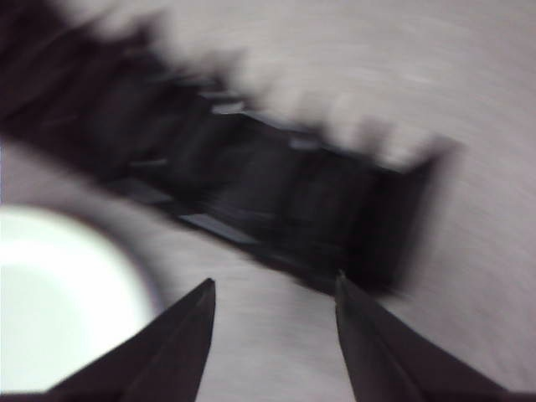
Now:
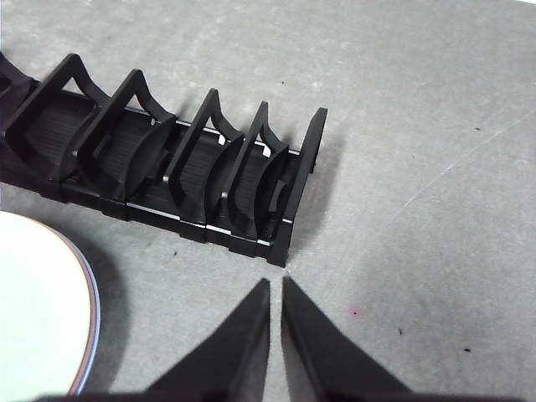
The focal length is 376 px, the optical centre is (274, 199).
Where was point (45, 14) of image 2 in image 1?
out of view
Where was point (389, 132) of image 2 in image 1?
[488, 145]
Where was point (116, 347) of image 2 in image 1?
hidden
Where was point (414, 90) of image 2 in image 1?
[520, 93]
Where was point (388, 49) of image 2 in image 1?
[493, 32]
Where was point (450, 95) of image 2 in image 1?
out of view
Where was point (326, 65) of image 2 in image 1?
[420, 43]
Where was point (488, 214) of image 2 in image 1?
out of view
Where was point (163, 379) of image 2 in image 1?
on the gripper
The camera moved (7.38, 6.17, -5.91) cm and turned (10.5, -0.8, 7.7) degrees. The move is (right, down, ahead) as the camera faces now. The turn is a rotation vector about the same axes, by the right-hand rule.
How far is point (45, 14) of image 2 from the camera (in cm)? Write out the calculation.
Match in image 1: out of view, so can't triangulate
Depth ≈ 49.6 cm
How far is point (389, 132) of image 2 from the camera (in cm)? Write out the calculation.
Match in image 1: (488, 145)
Lens distortion: small
With the camera's turn undone = (488, 145) rotated by (-10.5, 0.8, -7.7) degrees = (487, 186)
Shift in x = 487 - 389 = 98 px
Pixels from centre = 487 - 274 = 213 px
Depth = (focal length * move right - pixels from centre * move ahead) / shift = (376 * 7.38 - 213 * (-5.91)) / 98 = (2774.88 - (-1258.83)) / 98 = 4033.71 / 98 = 41.2 cm
